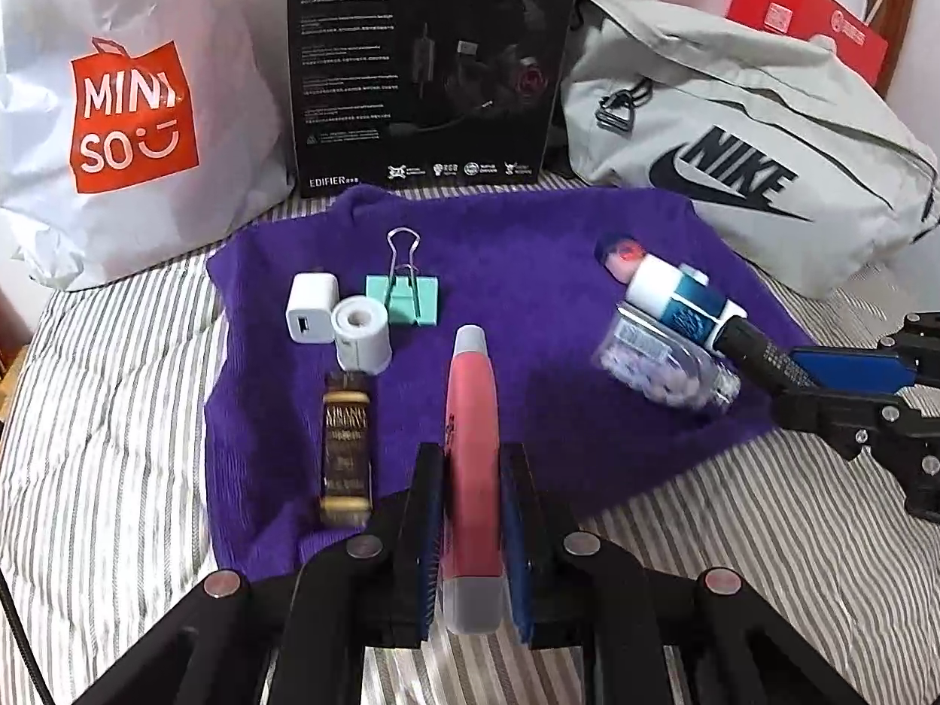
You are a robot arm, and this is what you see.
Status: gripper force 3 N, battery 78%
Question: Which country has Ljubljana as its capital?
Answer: Slovenia

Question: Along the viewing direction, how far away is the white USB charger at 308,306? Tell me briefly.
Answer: It's roughly 9.2 inches from the lens.

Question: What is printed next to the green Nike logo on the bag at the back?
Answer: The Nike logo is black, not green.

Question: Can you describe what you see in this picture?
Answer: My gripper is holding a pink tube-shaped item with pale ends over a purple cloth on striped bedding, with small items on the cloth, another gripper at the right, and bags and a black box behind.

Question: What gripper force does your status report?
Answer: 3 N

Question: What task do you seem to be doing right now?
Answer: Picking up or placing small items on a cloth.

